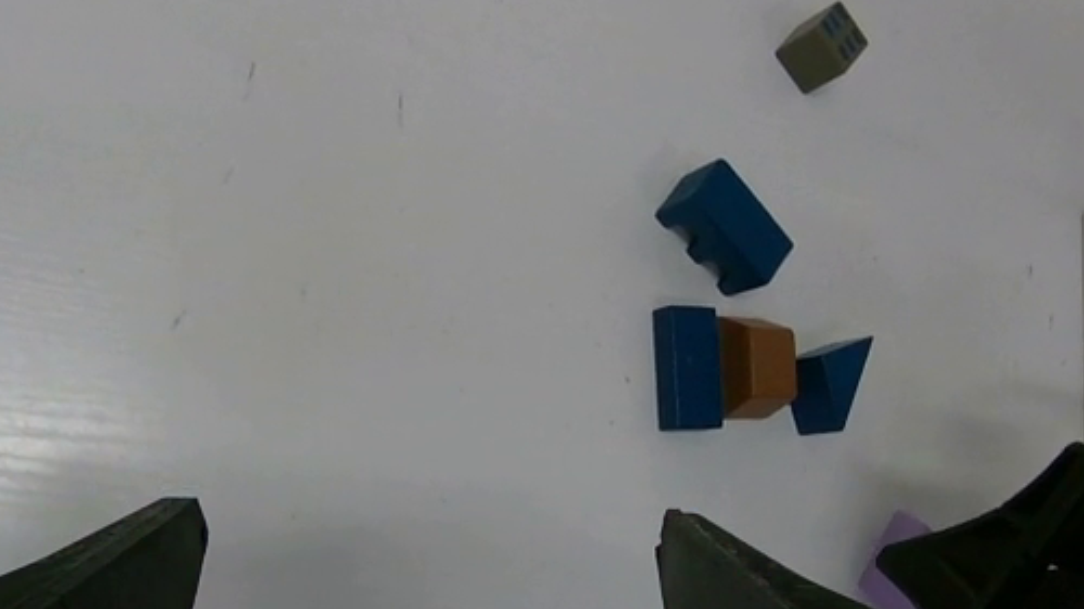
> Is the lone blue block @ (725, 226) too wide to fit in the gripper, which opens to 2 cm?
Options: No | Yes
Yes
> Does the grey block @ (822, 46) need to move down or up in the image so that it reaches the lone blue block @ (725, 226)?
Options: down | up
down
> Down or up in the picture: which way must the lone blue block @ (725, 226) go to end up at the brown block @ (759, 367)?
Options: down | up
down
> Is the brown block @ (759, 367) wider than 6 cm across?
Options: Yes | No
No
